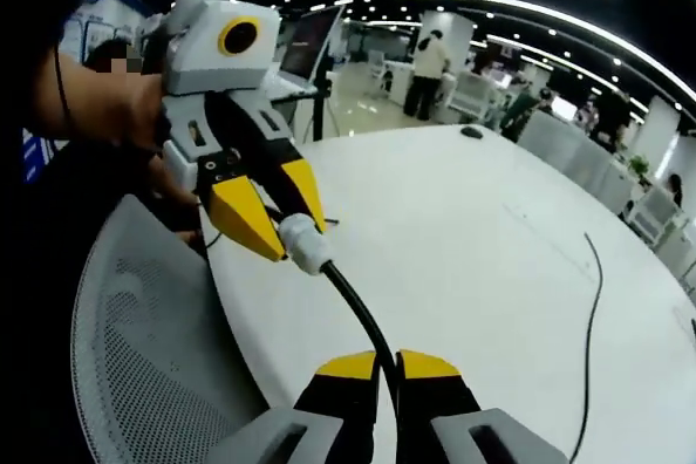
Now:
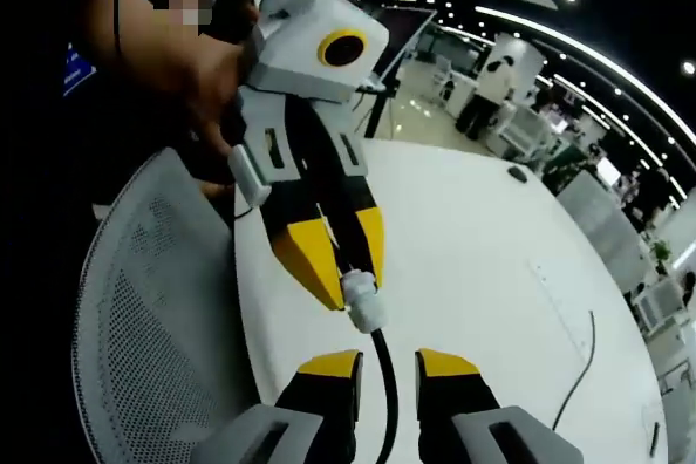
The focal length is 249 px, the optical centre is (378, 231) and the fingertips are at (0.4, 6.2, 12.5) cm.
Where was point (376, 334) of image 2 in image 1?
[329, 269]
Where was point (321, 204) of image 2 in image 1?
[249, 179]
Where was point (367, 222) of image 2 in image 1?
[295, 173]
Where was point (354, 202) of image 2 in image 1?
[279, 159]
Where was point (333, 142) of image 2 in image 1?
[252, 118]
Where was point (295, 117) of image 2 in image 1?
[215, 108]
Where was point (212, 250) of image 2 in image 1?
[190, 279]
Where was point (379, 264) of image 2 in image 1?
[317, 210]
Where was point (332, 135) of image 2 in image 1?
[250, 113]
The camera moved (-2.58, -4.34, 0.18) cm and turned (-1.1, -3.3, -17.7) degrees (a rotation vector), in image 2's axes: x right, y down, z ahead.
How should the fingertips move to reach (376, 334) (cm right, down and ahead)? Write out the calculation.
In image 1: (329, 269)
Lens distortion: small
With the camera's turn undone = (329, 269) rotated by (1.1, 3.3, 17.7) degrees = (335, 250)
Parallax in y = 250 - 334 = -84 px
Pixels from centre = 250 - 231 = 19 px
Depth = (focal length × move down - pixels from centre × move ahead) / parallax = (249 × (-4.34) - 19 × 0.18) / (-84) = (-1080.66 - 3.42) / (-84) = -1084.08 / (-84) = 12.9 cm
Right of the camera ≈ -0.1 cm
Down from the camera ≈ 5.7 cm
From the fingertips = (right, down, depth) - fingertips = (-0.1, 5.7, 12.9) - (0.4, 6.2, 12.5) = (-0.5, -0.5, 0.4) cm
Between the fingers? yes
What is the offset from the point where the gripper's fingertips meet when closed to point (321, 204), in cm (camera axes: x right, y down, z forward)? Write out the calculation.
In image 1: (249, 179)
Lens distortion: too large to triangulate
Depth ≈ 14.7 cm
Right of the camera = (x - centre x) × depth / focal length = (321 - 378) × 14.7 / 249 = -3.4 cm
Down from the camera = (y - centre y) × depth / focal length = (204 - 231) × 14.7 / 249 = -1.6 cm
From the fingertips = (right, down, depth) - fingertips = (-3.4, -1.6, 14.7) - (0.4, 6.2, 12.5) = (-3.8, -7.8, 2.2) cm
Between the fingers? no
